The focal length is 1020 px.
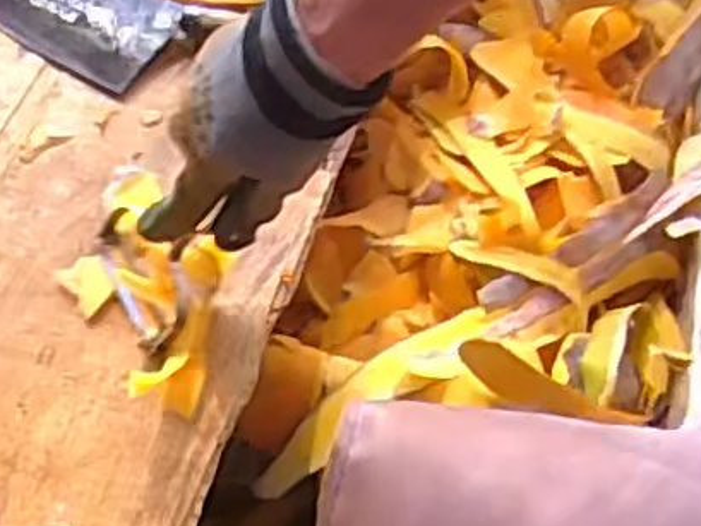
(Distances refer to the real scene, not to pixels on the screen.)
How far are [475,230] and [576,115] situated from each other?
0.389 feet

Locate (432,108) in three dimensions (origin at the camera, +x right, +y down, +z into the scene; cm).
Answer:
(6.0, -11.8, 80.3)

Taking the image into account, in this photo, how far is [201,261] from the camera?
578 mm

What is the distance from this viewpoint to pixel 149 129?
0.66m

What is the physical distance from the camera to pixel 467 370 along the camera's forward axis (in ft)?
2.05

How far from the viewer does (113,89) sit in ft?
2.24

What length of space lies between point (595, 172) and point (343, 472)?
430 millimetres

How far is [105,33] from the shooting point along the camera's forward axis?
69.7 centimetres

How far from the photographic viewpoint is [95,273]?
1.920 feet

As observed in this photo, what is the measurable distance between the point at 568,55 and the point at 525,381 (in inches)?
12.76

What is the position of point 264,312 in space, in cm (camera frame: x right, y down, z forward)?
(-5.1, 2.9, 59.2)

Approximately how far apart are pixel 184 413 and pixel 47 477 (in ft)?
0.26

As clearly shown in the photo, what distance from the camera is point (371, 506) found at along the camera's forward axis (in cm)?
37.8

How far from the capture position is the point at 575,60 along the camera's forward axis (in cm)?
82.1

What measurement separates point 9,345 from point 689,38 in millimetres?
564

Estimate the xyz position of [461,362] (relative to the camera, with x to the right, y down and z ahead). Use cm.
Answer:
(6.5, 6.0, 62.3)

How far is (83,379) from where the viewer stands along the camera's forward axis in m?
0.55
